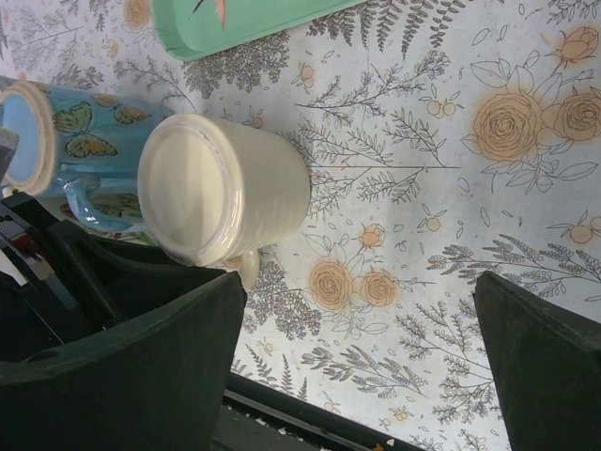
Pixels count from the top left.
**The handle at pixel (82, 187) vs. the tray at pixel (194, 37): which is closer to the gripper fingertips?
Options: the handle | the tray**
the handle

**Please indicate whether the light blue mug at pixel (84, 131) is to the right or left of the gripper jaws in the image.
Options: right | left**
left

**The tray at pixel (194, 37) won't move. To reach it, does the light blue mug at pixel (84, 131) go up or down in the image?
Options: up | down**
up

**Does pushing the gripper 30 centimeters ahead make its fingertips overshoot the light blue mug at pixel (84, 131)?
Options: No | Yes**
Yes

